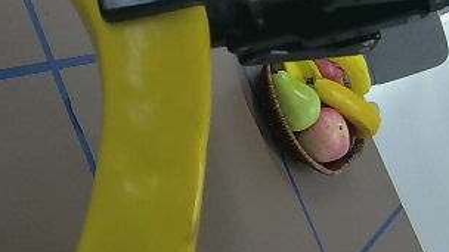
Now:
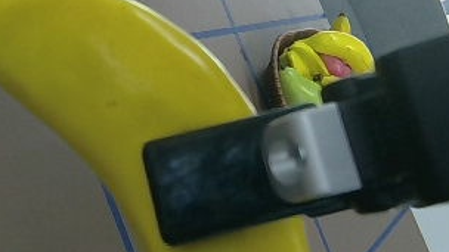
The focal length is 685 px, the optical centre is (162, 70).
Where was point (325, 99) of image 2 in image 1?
moved
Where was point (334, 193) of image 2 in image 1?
moved
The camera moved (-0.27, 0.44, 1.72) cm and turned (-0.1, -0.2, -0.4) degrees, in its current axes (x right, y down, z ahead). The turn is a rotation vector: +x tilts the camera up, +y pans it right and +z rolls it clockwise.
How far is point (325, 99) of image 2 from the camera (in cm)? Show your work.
Same point in image 1: it moved, so can't triangulate
Estimated depth ≈ 15.1 cm
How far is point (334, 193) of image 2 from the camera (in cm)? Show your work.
Same point in image 1: it moved, so can't triangulate
Estimated depth ≈ 12.9 cm
